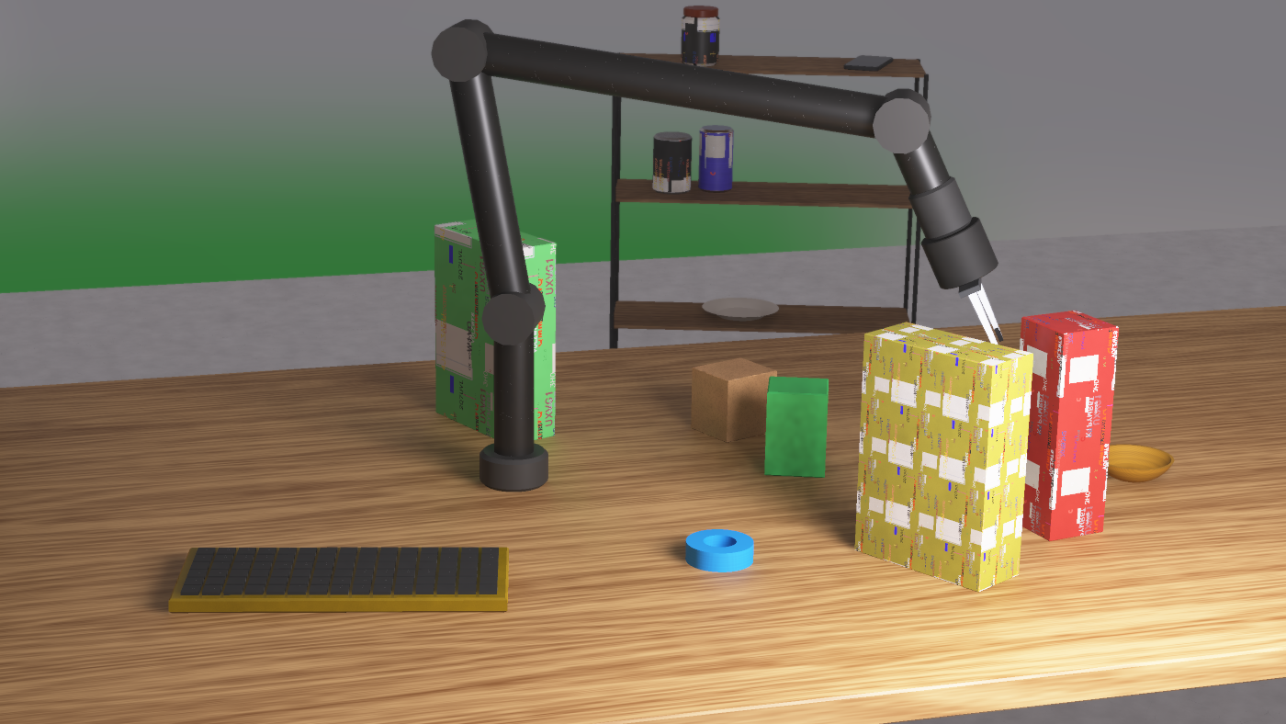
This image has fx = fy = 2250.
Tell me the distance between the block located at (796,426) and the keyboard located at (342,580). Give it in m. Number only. 0.56
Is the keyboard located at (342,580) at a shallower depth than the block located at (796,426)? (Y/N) Y
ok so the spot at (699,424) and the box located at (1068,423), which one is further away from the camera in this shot spot at (699,424)
